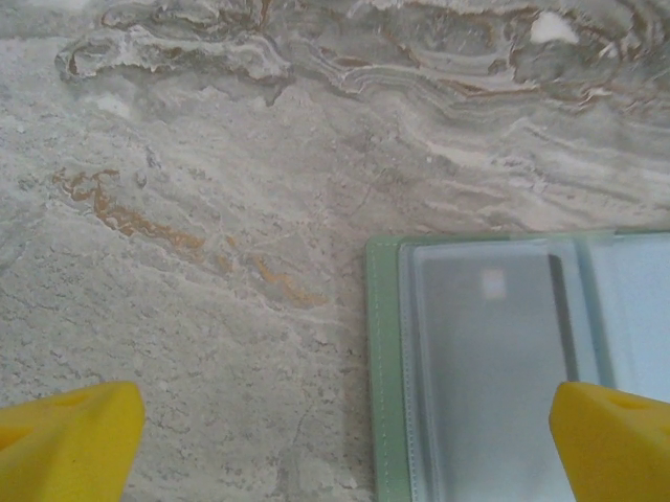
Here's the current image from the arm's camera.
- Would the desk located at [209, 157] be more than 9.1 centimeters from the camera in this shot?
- Yes.
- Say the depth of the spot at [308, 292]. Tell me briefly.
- Roughly 16.0 centimeters from the viewpoint.
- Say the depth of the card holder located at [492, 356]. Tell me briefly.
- 15.5 centimeters or so.
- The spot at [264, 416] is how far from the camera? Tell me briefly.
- Close to 15.0 centimeters.
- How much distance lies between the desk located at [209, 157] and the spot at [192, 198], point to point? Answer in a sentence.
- That's roughly 1.9 centimeters.
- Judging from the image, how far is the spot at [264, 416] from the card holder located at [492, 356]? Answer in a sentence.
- The distance is about 8.8 centimeters.
